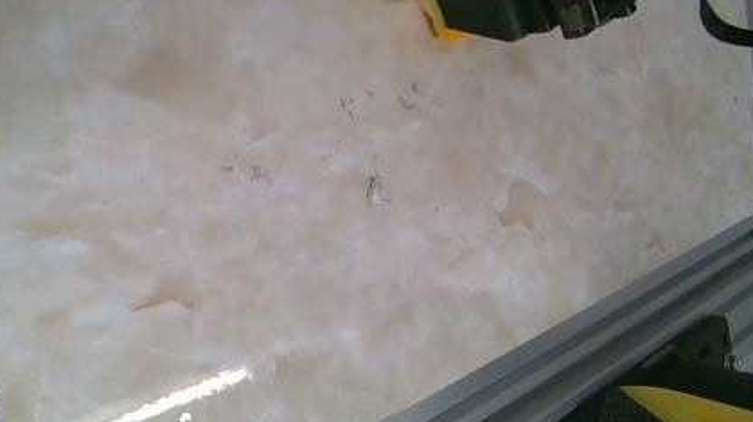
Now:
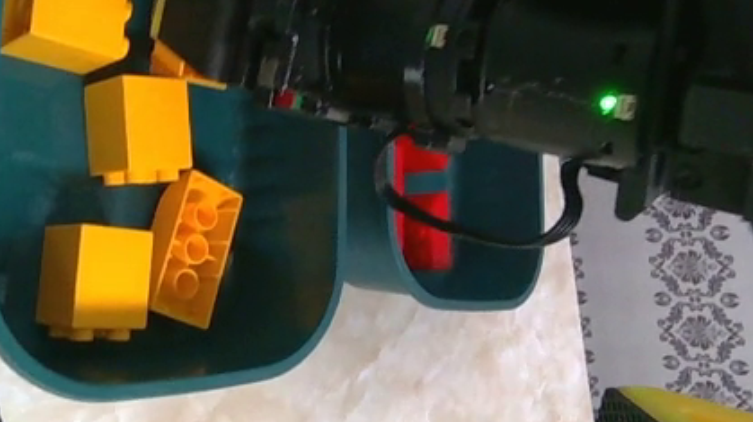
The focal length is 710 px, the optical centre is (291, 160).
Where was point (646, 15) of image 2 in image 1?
moved
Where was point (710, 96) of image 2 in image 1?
moved
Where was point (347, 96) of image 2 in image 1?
moved
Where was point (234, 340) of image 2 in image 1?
out of view
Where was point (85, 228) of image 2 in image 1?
out of view
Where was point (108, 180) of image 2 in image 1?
out of view
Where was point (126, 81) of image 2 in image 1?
out of view
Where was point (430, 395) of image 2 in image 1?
out of view
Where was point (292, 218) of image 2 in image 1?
out of view
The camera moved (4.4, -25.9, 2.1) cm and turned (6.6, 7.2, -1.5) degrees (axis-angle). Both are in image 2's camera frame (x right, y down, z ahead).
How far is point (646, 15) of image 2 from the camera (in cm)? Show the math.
Same point in image 1: it moved, so can't triangulate
Depth ≈ 17.8 cm
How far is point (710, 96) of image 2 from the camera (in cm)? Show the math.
Same point in image 1: it moved, so can't triangulate
Depth ≈ 16.5 cm
